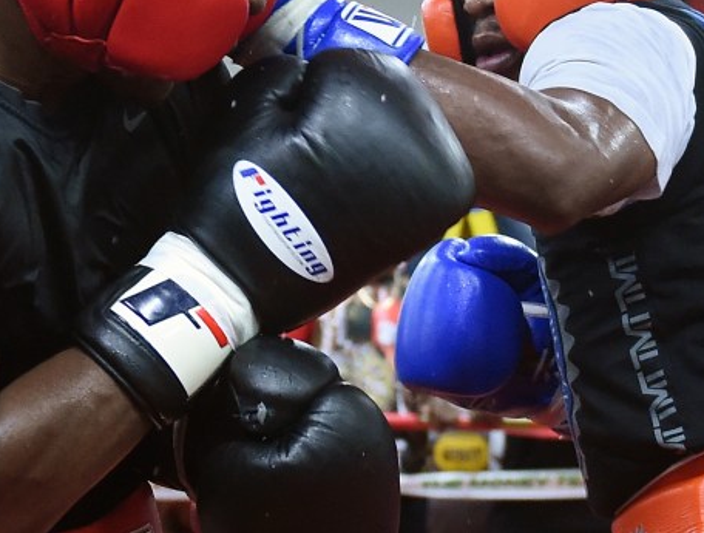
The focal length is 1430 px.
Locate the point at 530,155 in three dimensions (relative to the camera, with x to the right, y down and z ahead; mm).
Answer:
(175, -110, 1410)

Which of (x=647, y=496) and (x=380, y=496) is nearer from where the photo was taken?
(x=380, y=496)

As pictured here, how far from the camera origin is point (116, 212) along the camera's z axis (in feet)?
4.26

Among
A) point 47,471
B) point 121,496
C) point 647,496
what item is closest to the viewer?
point 47,471

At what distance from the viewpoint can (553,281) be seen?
1.78 m

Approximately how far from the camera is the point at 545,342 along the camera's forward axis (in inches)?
79.5

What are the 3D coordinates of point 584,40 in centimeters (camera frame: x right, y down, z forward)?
(26, -25, 160)

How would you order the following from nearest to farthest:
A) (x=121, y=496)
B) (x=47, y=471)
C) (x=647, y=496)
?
(x=47, y=471), (x=121, y=496), (x=647, y=496)

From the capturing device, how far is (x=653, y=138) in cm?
153

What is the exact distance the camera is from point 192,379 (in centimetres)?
112

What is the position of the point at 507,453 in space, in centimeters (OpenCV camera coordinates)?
(48, 58, 448)

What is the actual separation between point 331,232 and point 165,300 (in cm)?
14

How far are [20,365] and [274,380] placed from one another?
231 mm

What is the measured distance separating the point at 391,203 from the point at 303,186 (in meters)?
0.07

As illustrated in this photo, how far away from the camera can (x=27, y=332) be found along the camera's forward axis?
48.6 inches

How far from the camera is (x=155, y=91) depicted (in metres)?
1.33

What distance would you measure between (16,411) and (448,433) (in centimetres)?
342

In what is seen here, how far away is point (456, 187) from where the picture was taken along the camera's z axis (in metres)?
1.19

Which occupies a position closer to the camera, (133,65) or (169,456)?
(133,65)

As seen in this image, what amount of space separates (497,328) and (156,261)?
2.84 ft

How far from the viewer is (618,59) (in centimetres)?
157

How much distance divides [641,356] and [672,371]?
0.13ft
